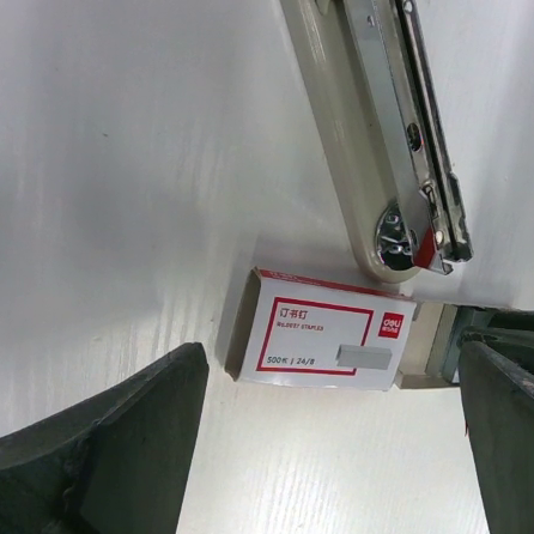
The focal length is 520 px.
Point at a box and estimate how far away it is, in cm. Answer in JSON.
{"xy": [321, 329], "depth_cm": 18.6}
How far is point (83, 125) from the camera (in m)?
0.138
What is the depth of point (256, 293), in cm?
17.2
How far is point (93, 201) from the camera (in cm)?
14.5
